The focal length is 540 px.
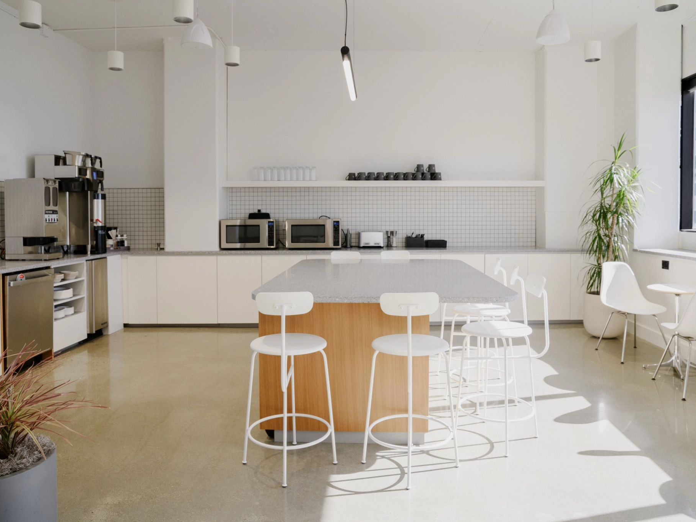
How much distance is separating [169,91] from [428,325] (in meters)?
4.53

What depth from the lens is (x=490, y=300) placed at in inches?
99.4

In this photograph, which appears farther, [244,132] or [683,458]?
[244,132]

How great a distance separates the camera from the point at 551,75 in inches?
242

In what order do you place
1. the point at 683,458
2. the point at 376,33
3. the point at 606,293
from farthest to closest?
the point at 376,33, the point at 606,293, the point at 683,458

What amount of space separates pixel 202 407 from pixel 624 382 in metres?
3.03

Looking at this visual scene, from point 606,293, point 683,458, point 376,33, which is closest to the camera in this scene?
point 683,458

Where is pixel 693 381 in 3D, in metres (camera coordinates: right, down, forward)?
(2.59, 0.91, 3.99)

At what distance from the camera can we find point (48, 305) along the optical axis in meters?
4.54

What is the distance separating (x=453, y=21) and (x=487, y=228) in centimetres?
240

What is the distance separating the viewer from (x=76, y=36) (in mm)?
5864

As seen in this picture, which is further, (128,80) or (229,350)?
(128,80)

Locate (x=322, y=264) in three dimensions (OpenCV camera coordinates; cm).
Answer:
(-20, 2, 426)

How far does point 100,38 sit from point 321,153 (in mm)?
2737

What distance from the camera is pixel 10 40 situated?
500 cm

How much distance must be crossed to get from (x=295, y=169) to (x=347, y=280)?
3.45m

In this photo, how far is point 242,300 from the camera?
235 inches

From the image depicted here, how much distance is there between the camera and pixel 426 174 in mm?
6247

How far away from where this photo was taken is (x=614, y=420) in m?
3.22

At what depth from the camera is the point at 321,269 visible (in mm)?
3793

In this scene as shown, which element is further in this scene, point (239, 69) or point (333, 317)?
point (239, 69)

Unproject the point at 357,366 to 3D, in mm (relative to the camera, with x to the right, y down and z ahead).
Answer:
(53, 571, 2896)

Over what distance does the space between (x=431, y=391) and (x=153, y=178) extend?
4393 mm
